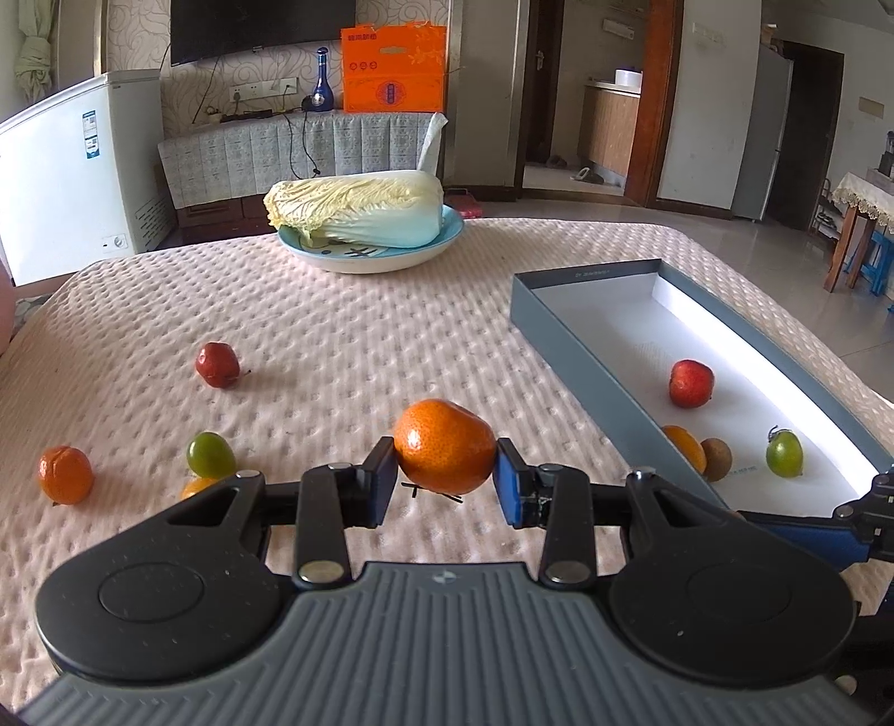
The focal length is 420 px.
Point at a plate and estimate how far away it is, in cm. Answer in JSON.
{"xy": [391, 260], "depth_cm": 37.9}
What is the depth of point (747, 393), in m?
0.273
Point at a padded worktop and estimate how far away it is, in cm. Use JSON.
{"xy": [336, 313], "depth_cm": 34.5}
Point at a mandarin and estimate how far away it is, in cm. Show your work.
Pixel: (445, 447)
Opposite edges: (430, 491), (457, 404)
Size in the image = √((457 − 430)² + (491 − 404)²) = 91 px
True size ≈ 3.1 cm
Depth = focal length × true size / size in the image = 420 × 3.1 / 91 = 14.3 cm
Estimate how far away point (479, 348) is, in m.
0.315
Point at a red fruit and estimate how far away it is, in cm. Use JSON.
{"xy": [217, 364], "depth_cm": 25.1}
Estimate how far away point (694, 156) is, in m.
2.241
